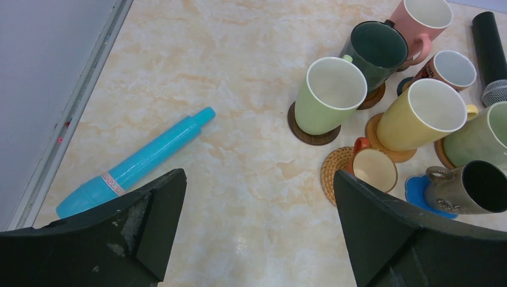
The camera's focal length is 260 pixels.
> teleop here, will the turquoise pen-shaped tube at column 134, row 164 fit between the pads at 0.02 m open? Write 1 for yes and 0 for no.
0
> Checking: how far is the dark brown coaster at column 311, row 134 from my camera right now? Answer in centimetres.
41.0
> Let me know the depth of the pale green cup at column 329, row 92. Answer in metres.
0.387
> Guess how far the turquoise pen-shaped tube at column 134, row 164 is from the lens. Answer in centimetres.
33.7
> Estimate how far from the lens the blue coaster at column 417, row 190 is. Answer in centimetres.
40.1
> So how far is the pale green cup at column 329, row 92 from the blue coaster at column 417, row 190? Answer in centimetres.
20.7
